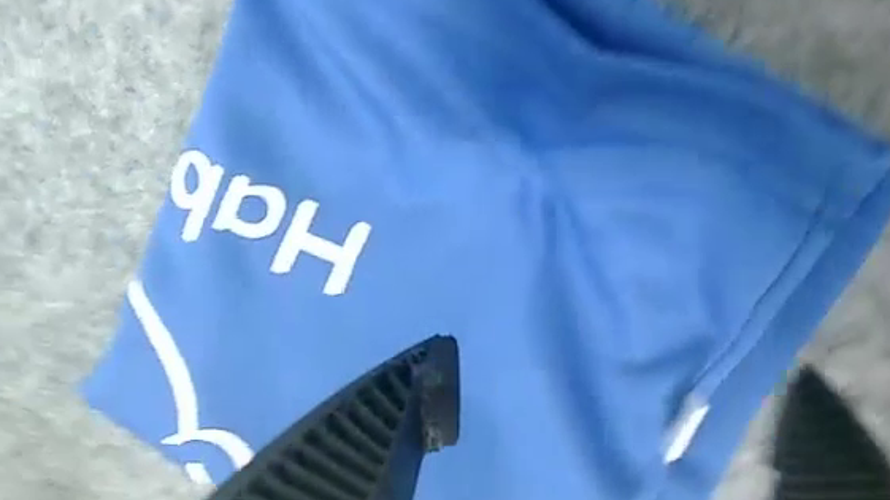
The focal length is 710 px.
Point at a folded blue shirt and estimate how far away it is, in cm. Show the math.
Position in the image: (511, 181)
Endpoints: (203, 95), (757, 407)
Size in the image = sqrt((757 - 203)^2 + (407 - 95)^2) = 636 px
Physical size ≈ 16.1 cm
Distance from the camera = focal length * physical size / size in the image = 710 * 16.1 / 636 = 18.0 cm
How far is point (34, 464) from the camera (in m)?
0.219
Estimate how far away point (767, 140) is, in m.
0.165
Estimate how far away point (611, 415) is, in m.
0.188
